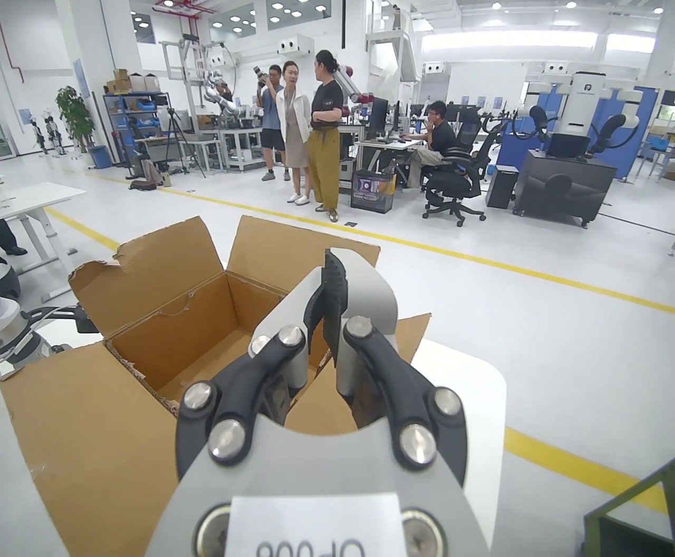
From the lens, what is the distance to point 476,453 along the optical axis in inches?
14.39

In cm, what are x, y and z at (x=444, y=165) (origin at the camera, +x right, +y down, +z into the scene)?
(150.5, -134.7, 322.1)

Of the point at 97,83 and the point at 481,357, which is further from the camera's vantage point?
the point at 97,83

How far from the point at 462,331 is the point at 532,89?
3.438m

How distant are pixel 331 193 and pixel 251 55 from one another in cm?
560.7

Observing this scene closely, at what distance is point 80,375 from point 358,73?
6244 mm

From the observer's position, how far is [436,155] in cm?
325.7

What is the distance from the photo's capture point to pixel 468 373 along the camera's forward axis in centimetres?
48.5

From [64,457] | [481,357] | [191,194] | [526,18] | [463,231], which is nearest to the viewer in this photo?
[64,457]

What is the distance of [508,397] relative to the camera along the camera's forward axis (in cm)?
107.1

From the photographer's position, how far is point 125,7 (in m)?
3.883

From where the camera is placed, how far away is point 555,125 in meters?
2.871

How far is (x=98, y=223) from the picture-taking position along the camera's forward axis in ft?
8.949

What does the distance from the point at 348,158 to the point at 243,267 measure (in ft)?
11.212

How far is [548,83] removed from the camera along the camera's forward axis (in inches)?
111.06

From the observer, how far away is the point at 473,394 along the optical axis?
44.8 cm

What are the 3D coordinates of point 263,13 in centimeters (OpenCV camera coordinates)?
(-147.7, -589.9, 545.0)

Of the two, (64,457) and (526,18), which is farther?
(526,18)

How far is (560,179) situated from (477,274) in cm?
195.8

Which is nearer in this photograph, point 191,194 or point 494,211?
point 494,211

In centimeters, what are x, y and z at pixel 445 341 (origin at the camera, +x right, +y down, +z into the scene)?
(63.7, 39.2, 136.1)

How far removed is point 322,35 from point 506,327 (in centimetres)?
665.2

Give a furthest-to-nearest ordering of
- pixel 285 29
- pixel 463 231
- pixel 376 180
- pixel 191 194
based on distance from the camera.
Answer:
pixel 285 29
pixel 191 194
pixel 376 180
pixel 463 231
